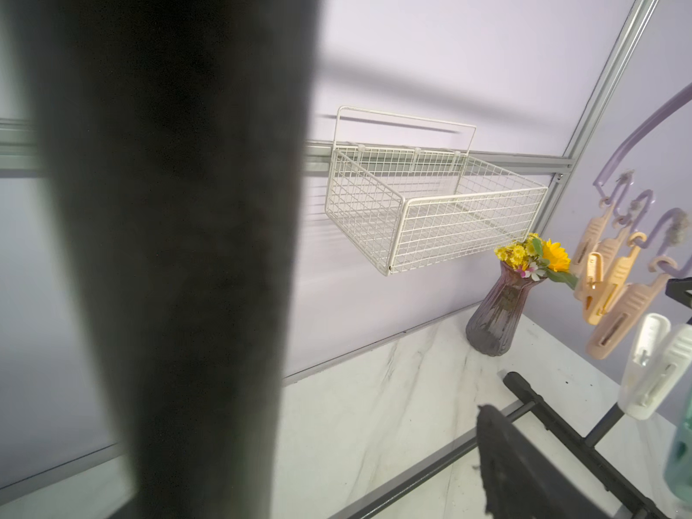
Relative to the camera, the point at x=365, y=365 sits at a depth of 0.60 metres.
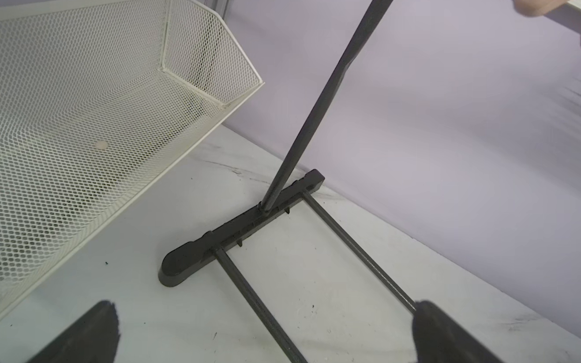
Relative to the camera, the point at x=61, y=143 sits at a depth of 0.24 metres.
